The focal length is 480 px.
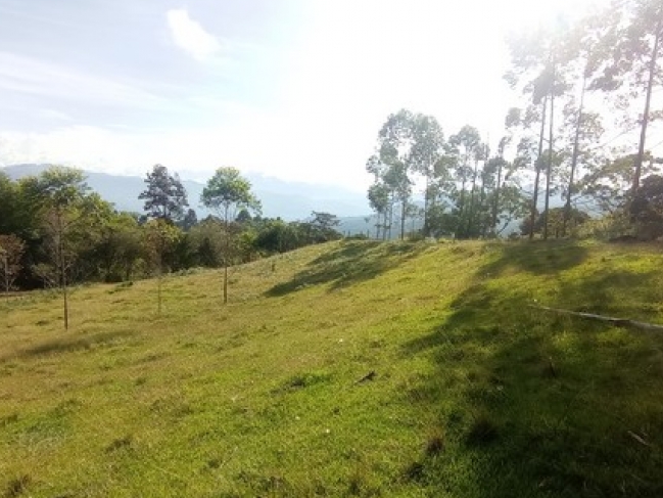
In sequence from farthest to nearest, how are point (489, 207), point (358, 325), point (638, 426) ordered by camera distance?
point (489, 207) → point (358, 325) → point (638, 426)

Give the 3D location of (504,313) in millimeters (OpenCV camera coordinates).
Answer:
(4290, 1618, 11878)

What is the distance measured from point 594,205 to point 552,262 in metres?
24.6

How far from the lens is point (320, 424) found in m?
8.30

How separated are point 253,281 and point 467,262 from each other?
20.9m

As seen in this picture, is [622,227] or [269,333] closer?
[269,333]

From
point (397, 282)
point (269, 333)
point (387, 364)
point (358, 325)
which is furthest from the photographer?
point (397, 282)

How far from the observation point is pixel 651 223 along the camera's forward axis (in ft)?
81.8

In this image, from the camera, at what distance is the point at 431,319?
43.1 feet

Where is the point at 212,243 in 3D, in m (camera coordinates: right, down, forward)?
(-18.25, -0.62, 75.20)

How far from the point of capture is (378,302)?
1943 cm

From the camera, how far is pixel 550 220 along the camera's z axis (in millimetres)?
47444

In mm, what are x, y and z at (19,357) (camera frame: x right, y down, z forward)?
(-14376, 5046, 22327)

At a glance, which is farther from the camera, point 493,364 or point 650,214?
point 650,214

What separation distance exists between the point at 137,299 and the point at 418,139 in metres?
32.3

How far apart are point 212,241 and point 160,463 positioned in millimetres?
68211

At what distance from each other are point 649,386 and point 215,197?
2999 inches

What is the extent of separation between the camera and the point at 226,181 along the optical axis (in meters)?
76.6

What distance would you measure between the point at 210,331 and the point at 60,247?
60.0 feet

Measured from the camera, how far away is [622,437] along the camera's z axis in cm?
570

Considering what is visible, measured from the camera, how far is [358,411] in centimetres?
840

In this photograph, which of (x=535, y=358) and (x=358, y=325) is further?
(x=358, y=325)

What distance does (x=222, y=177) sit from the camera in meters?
77.0
